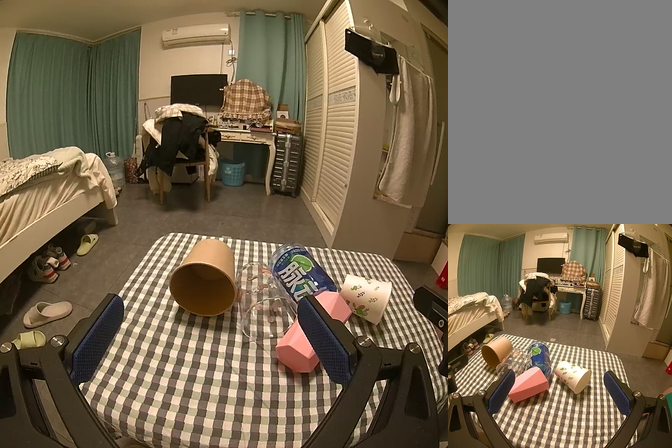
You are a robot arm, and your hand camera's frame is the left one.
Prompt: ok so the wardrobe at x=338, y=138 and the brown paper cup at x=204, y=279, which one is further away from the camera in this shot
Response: The wardrobe

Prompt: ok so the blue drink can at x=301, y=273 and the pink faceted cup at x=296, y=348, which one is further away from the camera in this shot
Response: The blue drink can

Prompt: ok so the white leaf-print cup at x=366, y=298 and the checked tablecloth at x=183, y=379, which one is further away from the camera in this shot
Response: The white leaf-print cup

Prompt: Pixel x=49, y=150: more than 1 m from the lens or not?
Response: Yep

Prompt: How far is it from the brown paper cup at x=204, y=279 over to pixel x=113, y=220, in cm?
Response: Around 144 cm

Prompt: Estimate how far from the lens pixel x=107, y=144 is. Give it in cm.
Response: Around 283 cm

